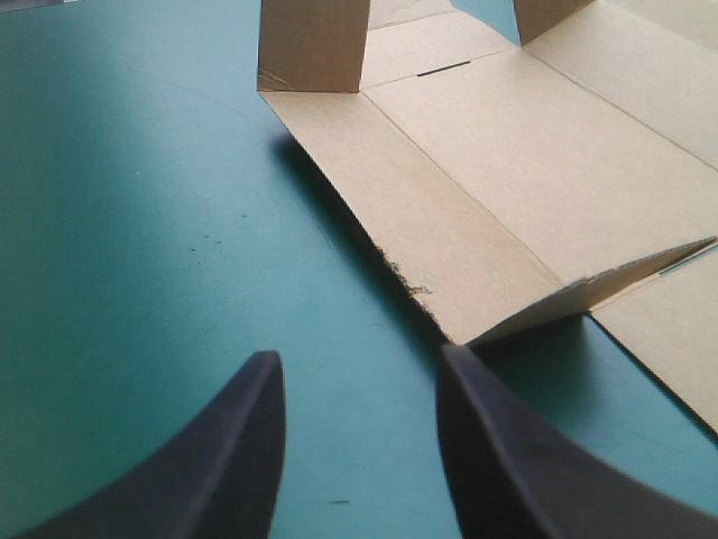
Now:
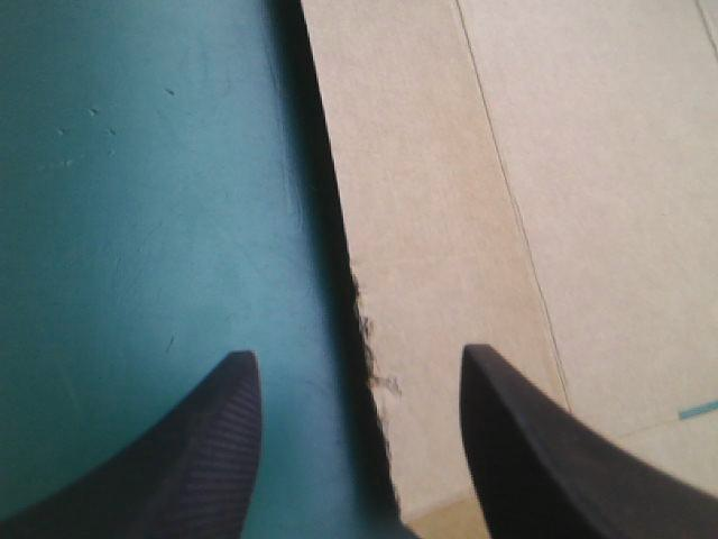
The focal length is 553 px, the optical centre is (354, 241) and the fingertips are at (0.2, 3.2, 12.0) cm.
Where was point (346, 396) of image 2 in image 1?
[403, 317]
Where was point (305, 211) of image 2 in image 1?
[341, 243]
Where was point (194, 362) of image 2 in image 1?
[303, 332]
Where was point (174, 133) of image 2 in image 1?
[253, 232]
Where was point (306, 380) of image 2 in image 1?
[377, 323]
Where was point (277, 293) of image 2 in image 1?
[341, 286]
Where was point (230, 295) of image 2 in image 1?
[313, 295]
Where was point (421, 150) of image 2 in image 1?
[397, 184]
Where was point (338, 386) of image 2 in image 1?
[399, 320]
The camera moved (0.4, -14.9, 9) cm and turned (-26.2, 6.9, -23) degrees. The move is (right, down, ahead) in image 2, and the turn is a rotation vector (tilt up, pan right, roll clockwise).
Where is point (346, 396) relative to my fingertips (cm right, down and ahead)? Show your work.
In image 1: (403, 317)
Lens distortion: small
Without the rotation = (403, 317) rotated by (26.2, -6.9, 23) degrees = (355, 64)
Parallax in y = 64 - 396 = -332 px
Pixels from centre = 64 - 241 = -177 px
Depth = (focal length × move down - pixels from centre × move ahead) / parallax = (553 × (-14.9) - (-177) × 9) / (-332) = (-8239.7 - (-1593)) / (-332) = -6646.7 / (-332) = 20.0 cm
Right of the camera = (x - centre x) × depth / focal length = (346 - 354) × 20.0 / 553 = -0.3 cm
Down from the camera = (y - centre y) × depth / focal length = (396 - 241) × 20.0 / 553 = 5.6 cm
From the fingertips = (right, down, depth) - fingertips = (-0.3, 5.6, 20.0) - (0.2, 3.2, 12.0) = (-0.5, 2.4, 8.0) cm
Between the fingers? no
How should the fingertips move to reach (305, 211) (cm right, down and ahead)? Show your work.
In image 1: (341, 243)
Lens distortion: small
Without the rotation = (341, 243) rotated by (26.2, -6.9, 23) degrees = (325, -44)
Parallax in y = -44 - 211 = -255 px
Pixels from centre = -44 - 241 = -285 px
Depth = (focal length × move down - pixels from centre × move ahead) / parallax = (553 × (-14.9) - (-285) × 9) / (-255) = (-8239.7 - (-2565)) / (-255) = -5674.7 / (-255) = 22.3 cm
Right of the camera = (x - centre x) × depth / focal length = (305 - 354) × 22.3 / 553 = -2.0 cm
Down from the camera = (y - centre y) × depth / focal length = (211 - 241) × 22.3 / 553 = -1.2 cm
From the fingertips = (right, down, depth) - fingertips = (-2.0, -1.2, 22.3) - (0.2, 3.2, 12.0) = (-2.2, -4.4, 10.3) cm
Between the fingers? no
